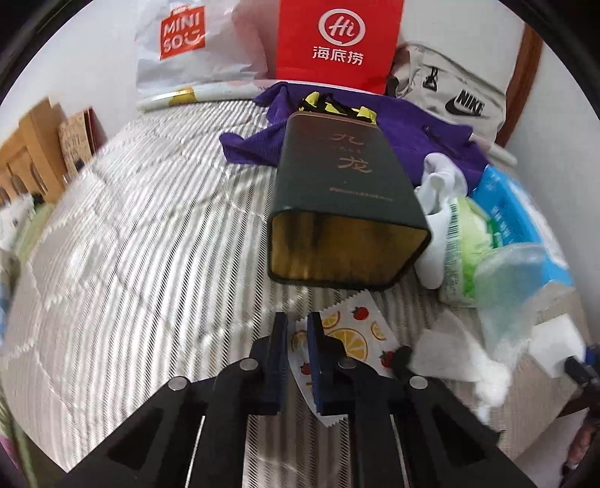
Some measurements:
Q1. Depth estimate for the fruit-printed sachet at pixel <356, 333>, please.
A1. 0.128 meters

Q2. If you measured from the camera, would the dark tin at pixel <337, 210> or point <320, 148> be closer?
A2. the dark tin at pixel <337, 210>

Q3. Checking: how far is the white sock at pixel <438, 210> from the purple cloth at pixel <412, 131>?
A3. 0.277 meters

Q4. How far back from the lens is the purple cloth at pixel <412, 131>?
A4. 0.304 meters

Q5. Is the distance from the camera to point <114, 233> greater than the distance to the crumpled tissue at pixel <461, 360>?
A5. yes

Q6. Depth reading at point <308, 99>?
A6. 0.245 meters

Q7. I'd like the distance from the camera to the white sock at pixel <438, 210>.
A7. 0.123 meters

